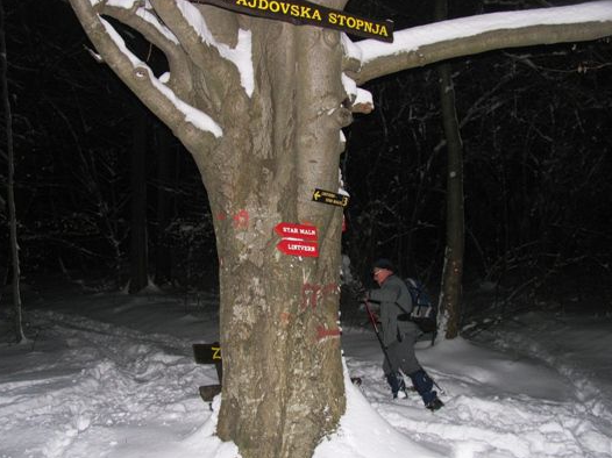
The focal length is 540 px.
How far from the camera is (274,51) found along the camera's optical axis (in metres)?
4.18

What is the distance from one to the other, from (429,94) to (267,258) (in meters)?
11.4

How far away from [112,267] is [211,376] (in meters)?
22.3

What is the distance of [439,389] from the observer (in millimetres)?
7024

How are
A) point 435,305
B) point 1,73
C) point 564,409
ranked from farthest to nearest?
point 435,305, point 1,73, point 564,409

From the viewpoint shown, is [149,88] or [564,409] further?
[564,409]

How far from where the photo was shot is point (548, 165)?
49.3ft

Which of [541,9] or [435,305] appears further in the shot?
[435,305]

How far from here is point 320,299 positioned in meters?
4.26

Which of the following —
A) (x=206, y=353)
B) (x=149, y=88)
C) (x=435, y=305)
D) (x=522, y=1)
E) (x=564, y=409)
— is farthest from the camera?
(x=435, y=305)

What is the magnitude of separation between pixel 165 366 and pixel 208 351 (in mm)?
3990

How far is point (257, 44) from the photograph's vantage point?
4.25 meters

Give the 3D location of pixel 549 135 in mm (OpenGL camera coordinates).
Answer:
(6947, 2668, -15253)

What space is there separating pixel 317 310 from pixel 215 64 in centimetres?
201

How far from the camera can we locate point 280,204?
410 cm

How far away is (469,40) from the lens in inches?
173

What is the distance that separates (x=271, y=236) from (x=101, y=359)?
6.48m

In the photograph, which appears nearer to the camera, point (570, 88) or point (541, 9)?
point (541, 9)

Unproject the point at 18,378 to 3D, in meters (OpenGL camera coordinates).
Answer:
(-4.05, -2.11, -7.71)

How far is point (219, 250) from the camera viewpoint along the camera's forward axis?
4.25 meters

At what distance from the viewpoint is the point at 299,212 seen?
4159mm

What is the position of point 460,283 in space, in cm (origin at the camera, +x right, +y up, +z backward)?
(283, -99, -984)

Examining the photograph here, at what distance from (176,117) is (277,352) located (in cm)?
193
